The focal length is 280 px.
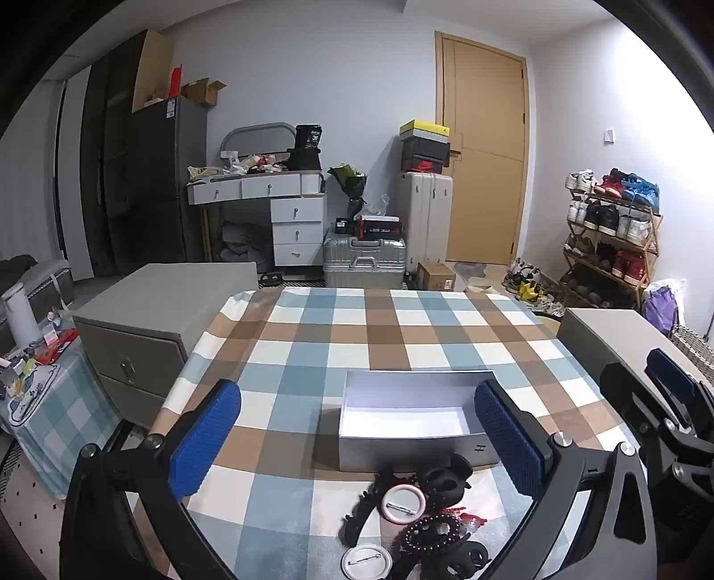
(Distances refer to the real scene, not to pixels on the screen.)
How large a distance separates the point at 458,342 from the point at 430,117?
2.056 m

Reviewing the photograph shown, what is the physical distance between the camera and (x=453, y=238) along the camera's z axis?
7.353 ft

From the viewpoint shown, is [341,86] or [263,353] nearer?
[263,353]

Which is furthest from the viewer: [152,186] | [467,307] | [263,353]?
[152,186]

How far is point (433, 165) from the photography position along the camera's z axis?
1613 millimetres

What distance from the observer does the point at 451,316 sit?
1.826 feet

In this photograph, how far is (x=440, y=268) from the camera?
164.6 cm

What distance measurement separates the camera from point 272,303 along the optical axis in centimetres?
58.3

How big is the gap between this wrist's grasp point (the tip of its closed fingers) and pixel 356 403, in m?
0.214

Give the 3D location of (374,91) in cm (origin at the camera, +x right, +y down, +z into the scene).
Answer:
(13.3, -165.5, 165.2)

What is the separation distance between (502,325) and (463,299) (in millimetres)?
135

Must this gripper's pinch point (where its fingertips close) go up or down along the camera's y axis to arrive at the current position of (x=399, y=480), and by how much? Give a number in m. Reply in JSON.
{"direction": "down", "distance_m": 0.140}

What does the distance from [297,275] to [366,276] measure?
0.551 meters

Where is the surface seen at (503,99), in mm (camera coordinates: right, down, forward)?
(1275, -1795, 1634)

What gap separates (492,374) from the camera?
30.5 centimetres

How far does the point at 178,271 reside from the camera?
24.84 inches

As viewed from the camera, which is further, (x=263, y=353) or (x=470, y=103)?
(x=470, y=103)

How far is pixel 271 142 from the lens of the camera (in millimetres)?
1760

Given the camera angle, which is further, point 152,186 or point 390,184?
point 390,184

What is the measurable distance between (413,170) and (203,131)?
5.564 feet

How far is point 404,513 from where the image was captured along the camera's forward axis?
198 mm

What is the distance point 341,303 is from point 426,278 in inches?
43.31

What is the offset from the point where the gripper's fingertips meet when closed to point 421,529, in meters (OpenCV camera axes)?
(0.058, 0.166, 0.050)

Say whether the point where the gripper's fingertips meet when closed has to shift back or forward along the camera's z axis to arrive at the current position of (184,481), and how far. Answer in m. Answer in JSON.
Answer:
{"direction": "back", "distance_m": 0.077}

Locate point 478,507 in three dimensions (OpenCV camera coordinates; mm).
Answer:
(121, 203, 200)

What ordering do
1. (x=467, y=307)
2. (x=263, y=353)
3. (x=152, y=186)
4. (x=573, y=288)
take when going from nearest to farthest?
(x=263, y=353), (x=467, y=307), (x=573, y=288), (x=152, y=186)

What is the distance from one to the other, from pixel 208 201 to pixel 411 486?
6.340 feet
